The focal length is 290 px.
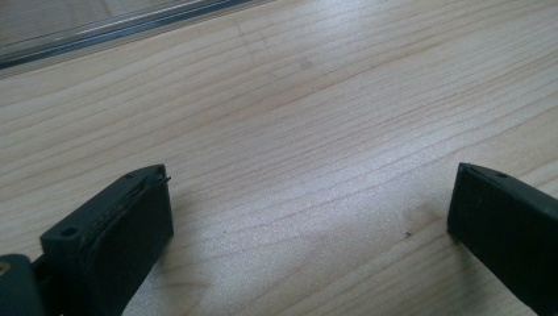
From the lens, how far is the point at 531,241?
62 millimetres

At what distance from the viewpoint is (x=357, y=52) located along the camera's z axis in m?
0.131

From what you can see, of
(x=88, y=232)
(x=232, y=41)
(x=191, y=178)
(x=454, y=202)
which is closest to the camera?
(x=88, y=232)

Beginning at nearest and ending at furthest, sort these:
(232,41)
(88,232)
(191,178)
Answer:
(88,232), (191,178), (232,41)

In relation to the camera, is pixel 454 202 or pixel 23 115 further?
pixel 23 115

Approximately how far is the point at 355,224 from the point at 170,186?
0.221 ft

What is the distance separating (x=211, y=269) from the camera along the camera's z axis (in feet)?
0.299

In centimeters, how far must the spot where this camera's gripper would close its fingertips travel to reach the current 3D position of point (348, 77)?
4.8

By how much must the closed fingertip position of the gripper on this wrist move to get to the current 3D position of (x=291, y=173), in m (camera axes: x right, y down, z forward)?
(-0.006, -0.001, -0.007)

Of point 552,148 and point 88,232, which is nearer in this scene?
point 88,232

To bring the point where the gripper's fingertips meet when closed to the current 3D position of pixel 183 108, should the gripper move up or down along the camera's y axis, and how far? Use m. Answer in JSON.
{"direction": "up", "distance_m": 0.027}

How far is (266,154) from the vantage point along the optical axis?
0.357 ft

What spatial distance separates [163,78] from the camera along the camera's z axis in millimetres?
126

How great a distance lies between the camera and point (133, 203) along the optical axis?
6.8 cm

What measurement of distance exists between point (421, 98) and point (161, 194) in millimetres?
107

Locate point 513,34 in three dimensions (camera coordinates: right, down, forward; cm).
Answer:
(11.2, -5.8, 13.5)

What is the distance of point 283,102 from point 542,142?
10.2cm

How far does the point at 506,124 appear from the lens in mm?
113

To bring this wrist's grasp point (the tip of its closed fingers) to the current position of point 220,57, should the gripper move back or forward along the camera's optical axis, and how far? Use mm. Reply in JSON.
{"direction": "forward", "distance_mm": 18}

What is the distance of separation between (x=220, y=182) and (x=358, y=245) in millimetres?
53

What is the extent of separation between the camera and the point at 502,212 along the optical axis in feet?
0.222

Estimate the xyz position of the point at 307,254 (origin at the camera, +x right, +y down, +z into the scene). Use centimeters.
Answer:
(1.0, 3.2, 9.3)

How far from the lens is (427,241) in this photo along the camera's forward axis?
9.4 centimetres

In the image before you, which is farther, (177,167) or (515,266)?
(177,167)

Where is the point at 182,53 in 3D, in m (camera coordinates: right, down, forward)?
(-0.044, -0.048, 0.132)

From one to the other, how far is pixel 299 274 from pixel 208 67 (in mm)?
94
